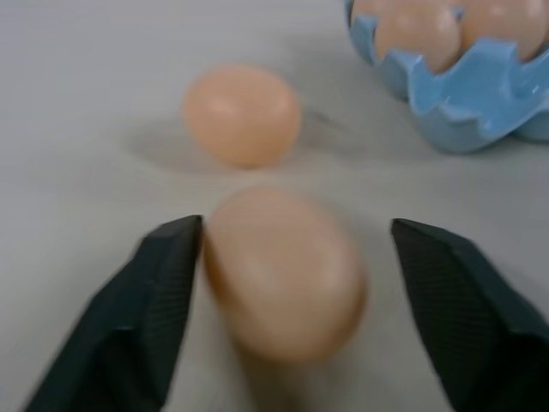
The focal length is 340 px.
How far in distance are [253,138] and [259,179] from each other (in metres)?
0.020

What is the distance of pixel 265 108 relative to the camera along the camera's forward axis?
12.7 centimetres

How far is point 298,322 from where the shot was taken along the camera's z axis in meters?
0.078

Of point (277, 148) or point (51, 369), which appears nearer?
point (51, 369)

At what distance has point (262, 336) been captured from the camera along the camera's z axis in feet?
0.262

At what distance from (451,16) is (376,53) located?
0.128 feet

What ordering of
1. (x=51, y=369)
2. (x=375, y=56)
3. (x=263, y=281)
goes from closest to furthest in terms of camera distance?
(x=51, y=369), (x=263, y=281), (x=375, y=56)

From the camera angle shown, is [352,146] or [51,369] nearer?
[51,369]

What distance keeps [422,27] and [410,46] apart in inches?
0.40

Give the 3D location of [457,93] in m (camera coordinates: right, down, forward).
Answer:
(0.090, -0.056, 0.165)

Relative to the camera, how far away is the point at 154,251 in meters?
0.073

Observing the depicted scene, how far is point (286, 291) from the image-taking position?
0.259 feet

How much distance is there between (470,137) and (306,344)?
0.414 ft

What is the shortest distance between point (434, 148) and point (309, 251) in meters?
0.119

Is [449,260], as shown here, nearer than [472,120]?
Yes

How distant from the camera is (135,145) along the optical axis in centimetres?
15.2

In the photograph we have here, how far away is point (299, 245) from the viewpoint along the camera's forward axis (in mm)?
86

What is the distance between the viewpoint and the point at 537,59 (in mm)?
161

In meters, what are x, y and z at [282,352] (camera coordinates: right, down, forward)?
(0.002, 0.034, 0.080)

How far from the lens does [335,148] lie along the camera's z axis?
161 millimetres

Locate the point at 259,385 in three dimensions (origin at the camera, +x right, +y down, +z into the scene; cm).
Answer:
(-0.4, 4.8, 8.9)

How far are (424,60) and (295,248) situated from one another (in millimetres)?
132

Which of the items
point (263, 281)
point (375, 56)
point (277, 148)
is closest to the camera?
point (263, 281)
